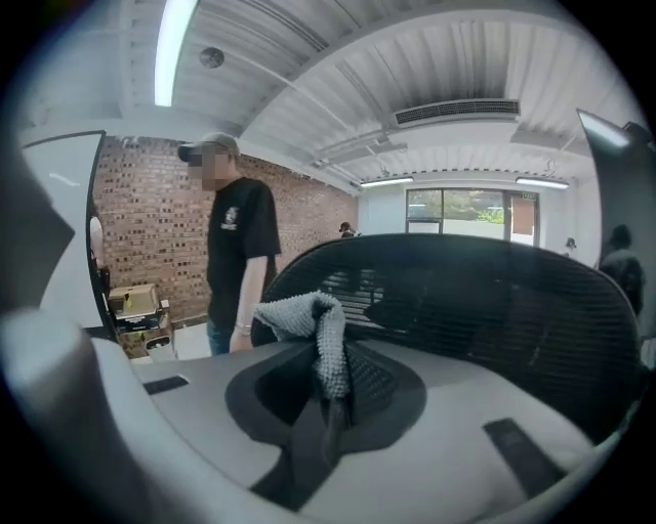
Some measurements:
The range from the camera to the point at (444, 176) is 9.2 feet.
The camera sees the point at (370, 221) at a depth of 14.3 feet.
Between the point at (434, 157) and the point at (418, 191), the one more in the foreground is the point at (434, 157).
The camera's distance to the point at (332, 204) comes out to 11.7 feet.
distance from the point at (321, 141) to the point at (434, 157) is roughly 7.1 feet
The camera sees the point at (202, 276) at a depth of 5.7 feet.
